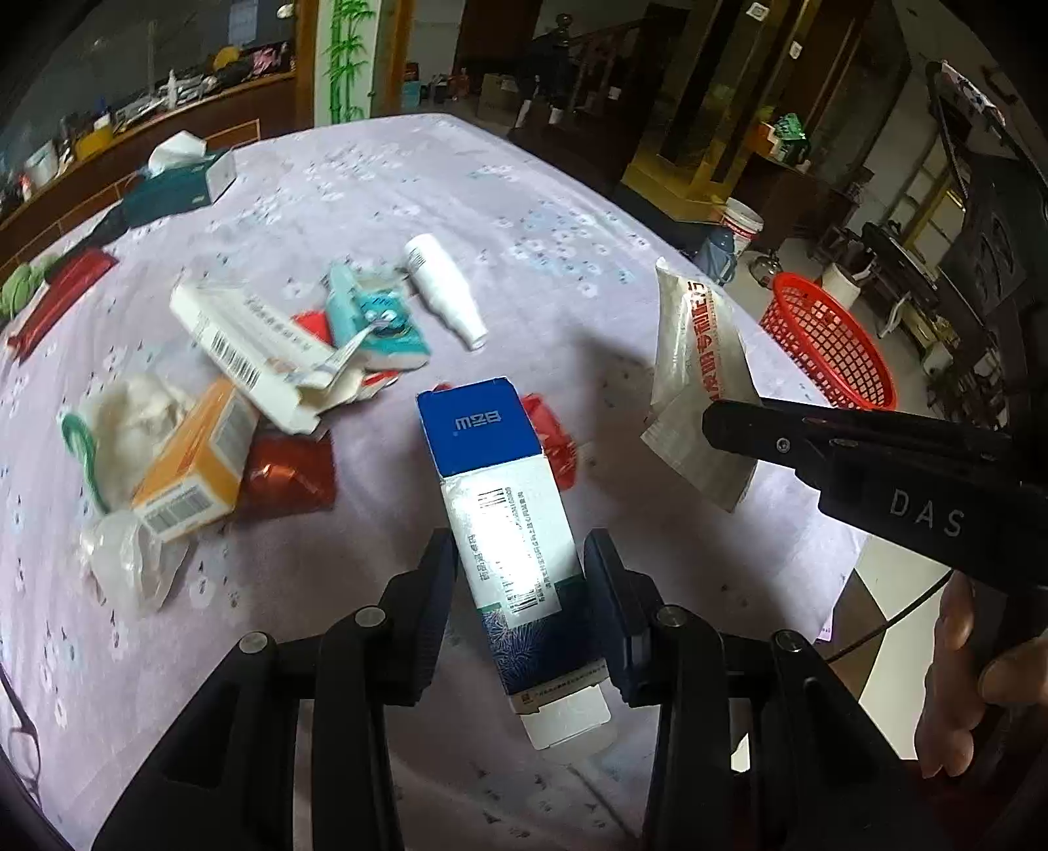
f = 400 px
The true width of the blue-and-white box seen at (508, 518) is 3.3 cm.
